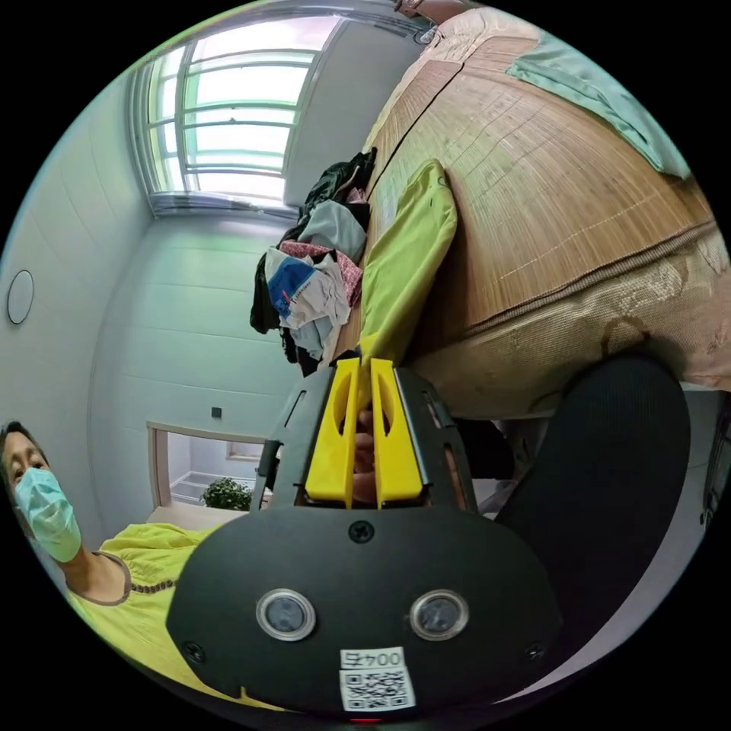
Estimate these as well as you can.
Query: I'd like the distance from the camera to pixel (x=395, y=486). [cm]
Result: 6.1 centimeters
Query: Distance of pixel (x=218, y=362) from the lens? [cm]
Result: 191.5 centimeters
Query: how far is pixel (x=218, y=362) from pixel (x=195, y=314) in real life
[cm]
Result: 64.0 centimeters
